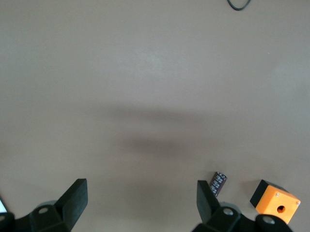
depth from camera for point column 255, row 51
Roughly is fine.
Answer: 46 centimeters
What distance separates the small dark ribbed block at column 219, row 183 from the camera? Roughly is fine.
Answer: 49 centimeters
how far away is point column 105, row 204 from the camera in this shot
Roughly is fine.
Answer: 53 centimeters
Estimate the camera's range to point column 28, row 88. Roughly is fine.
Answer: 48 centimeters
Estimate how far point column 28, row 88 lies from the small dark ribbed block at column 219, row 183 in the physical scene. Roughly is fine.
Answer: 55 centimeters
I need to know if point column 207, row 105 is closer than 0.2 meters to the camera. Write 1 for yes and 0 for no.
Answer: 0
